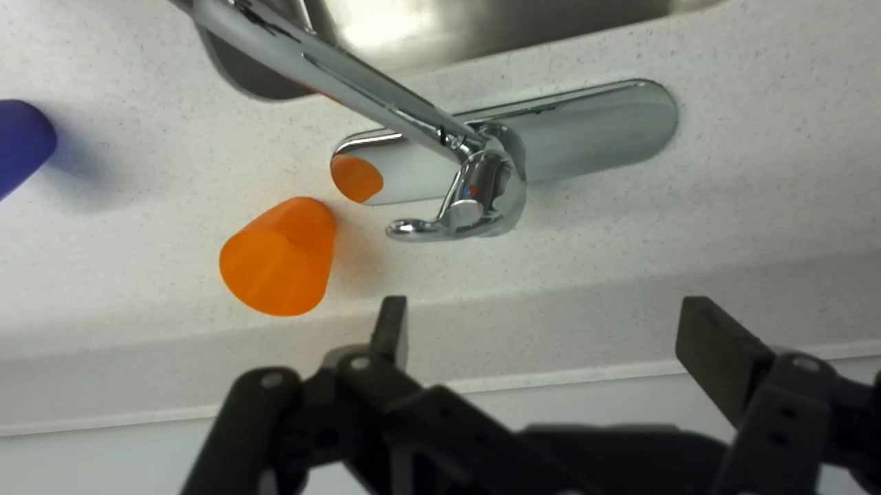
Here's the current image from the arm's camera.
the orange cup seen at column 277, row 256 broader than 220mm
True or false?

false

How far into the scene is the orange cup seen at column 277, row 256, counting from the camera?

0.413m

